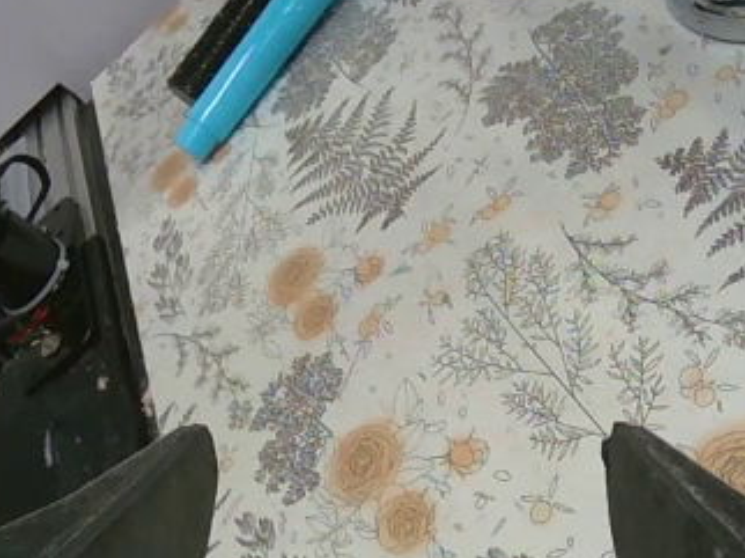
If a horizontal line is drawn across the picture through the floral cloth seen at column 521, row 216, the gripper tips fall below it.
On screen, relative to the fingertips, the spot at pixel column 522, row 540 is lower.
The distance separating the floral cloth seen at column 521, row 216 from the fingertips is 12.1 inches.
